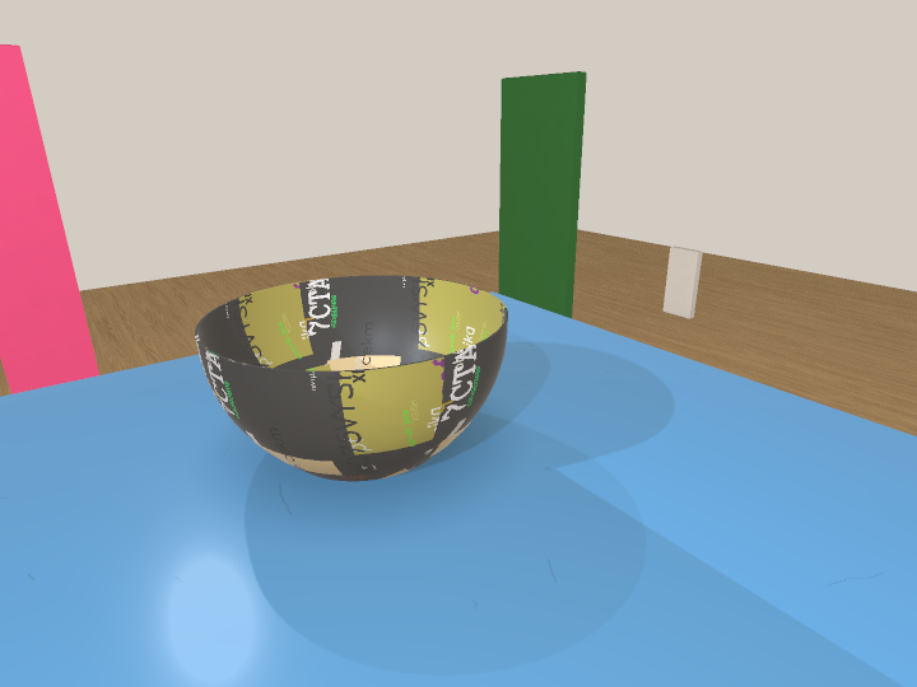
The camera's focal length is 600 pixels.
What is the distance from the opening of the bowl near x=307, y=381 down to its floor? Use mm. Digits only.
77

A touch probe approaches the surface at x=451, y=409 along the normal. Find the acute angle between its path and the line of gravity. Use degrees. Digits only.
74

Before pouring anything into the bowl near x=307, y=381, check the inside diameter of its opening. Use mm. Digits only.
164

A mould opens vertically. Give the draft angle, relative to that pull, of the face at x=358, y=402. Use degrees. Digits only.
8

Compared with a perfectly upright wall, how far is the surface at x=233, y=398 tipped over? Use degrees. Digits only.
11

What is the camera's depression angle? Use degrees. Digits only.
21

